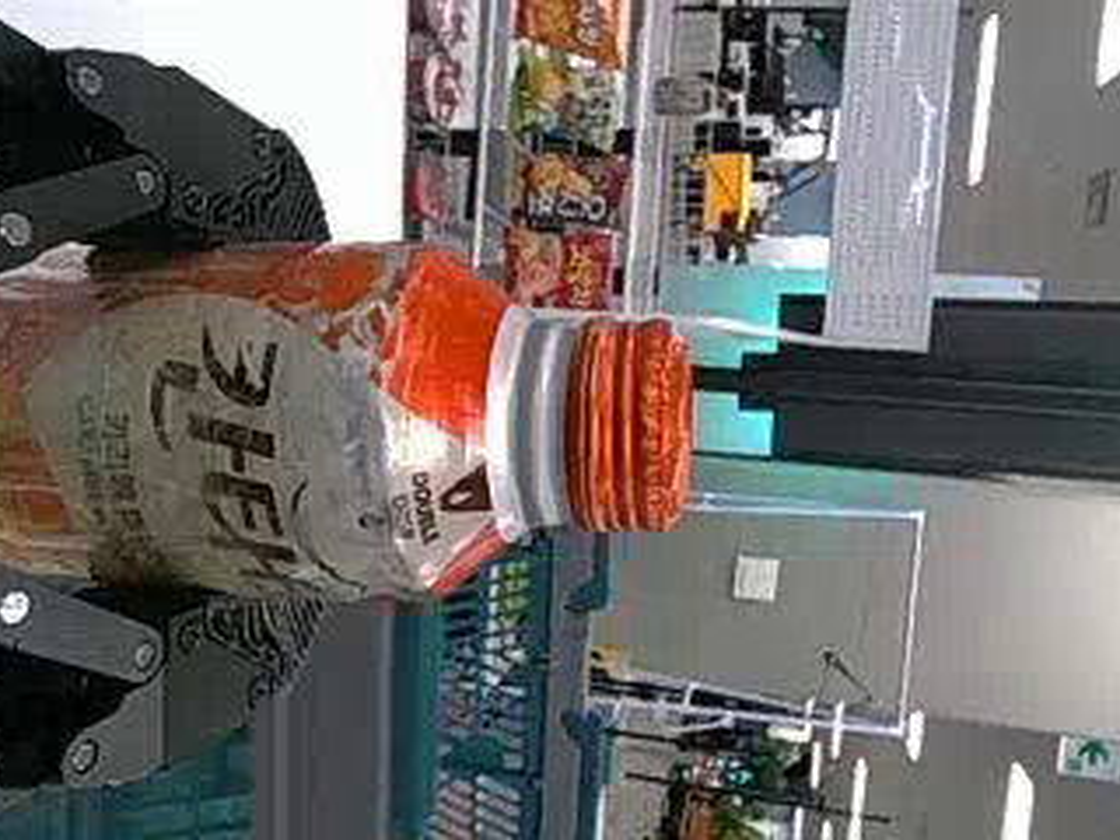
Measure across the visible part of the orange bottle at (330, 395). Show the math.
Actual size ≈ 6.2 cm
Edges: (330, 246), (330, 596)
Size in pixels = 596 - 246 = 350 px
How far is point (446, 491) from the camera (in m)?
0.126
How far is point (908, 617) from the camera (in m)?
2.078
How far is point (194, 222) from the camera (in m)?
0.138
